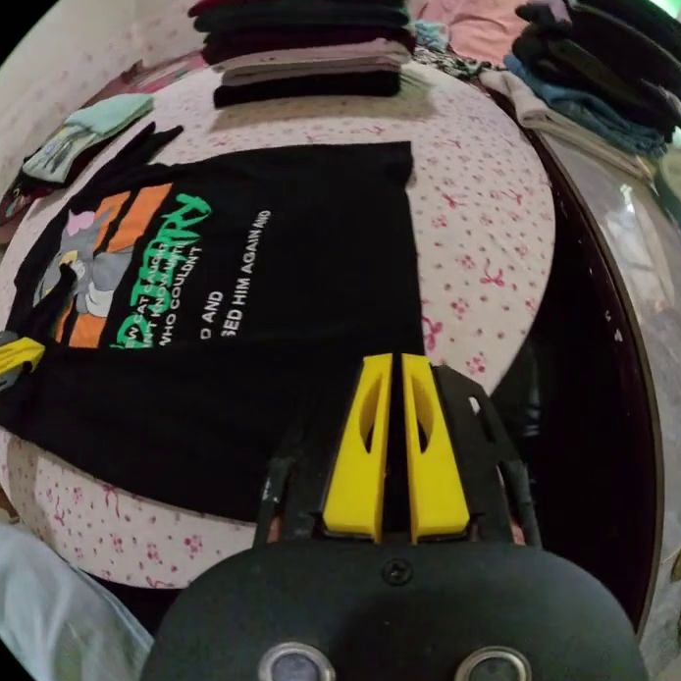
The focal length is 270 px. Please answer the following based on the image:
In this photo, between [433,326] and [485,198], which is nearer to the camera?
[433,326]

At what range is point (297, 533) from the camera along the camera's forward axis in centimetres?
5.6

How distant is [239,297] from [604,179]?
58.9 centimetres

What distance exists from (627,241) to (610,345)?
16.0 centimetres

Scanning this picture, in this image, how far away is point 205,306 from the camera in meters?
0.245

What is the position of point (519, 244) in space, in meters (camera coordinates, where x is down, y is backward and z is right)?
(-0.113, -0.256, 0.197)

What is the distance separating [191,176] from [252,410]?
13.36 inches

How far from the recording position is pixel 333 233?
0.865ft

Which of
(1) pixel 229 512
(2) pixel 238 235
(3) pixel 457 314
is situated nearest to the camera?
(1) pixel 229 512

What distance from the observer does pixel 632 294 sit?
0.201 metres

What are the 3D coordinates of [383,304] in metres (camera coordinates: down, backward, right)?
(-0.031, -0.232, 0.036)

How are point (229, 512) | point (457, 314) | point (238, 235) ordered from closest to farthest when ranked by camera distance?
point (229, 512), point (457, 314), point (238, 235)

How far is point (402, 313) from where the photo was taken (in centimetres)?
23.0

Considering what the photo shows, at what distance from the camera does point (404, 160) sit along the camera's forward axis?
0.974 feet

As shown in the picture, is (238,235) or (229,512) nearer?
(229,512)

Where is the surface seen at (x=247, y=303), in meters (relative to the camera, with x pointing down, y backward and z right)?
(-0.033, -0.242, -0.083)

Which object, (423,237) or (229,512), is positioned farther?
(423,237)

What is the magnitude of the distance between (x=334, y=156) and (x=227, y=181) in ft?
0.455

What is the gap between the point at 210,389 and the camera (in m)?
0.216

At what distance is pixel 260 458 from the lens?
0.636ft

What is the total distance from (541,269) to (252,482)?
346mm

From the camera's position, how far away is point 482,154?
32.4 cm

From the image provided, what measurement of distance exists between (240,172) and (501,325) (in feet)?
1.180
